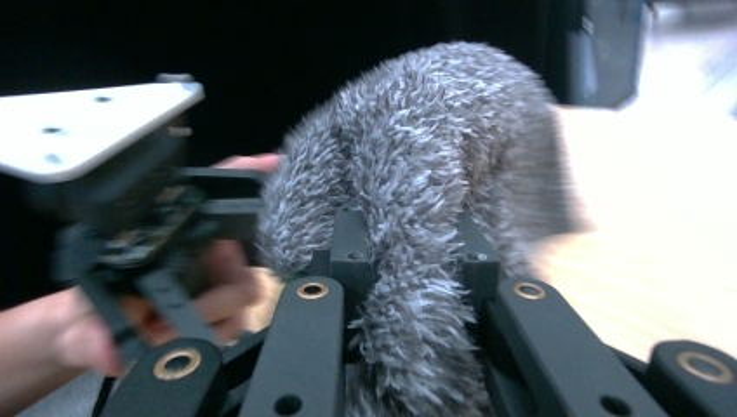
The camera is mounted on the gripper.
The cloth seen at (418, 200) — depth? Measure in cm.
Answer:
Roughly 8.5 cm.
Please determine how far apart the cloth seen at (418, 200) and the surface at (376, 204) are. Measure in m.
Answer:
Approximately 0.010 m.
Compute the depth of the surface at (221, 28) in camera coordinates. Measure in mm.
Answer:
About 845 mm.
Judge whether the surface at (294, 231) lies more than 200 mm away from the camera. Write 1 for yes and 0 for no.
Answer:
0
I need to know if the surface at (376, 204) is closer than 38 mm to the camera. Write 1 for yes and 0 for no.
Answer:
0
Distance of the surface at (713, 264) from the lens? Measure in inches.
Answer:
Roughly 10.0 in.
